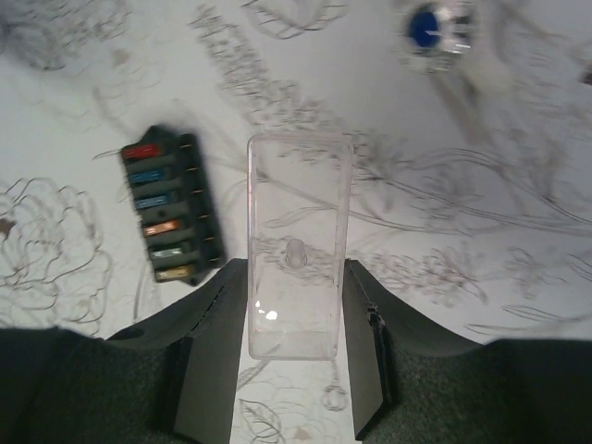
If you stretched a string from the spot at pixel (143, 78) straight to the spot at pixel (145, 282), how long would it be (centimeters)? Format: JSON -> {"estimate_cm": 14.5}
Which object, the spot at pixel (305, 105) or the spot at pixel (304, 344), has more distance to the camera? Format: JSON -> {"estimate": "spot at pixel (305, 105)"}
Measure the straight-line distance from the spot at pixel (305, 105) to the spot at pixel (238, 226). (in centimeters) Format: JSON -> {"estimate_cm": 9.4}
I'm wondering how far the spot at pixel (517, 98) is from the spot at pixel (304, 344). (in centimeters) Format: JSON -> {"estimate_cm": 20.5}
